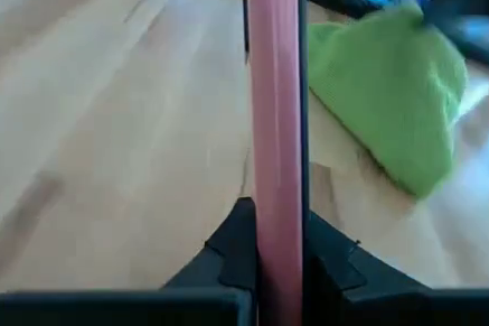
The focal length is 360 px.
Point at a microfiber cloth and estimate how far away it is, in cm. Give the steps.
Location: (388, 93)
Edges: (347, 129), (447, 38)
Size in pixels = √((447 − 347)² + (129 − 38)²) = 135 px
Actual size ≈ 10.3 cm
Distance = focal length × actual size / size in pixels = 360 × 10.3 / 135 = 27.5 cm
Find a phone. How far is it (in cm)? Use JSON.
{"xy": [273, 120], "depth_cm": 6.7}
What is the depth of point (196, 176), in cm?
19.3
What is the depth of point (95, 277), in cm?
13.8
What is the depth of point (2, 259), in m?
0.133
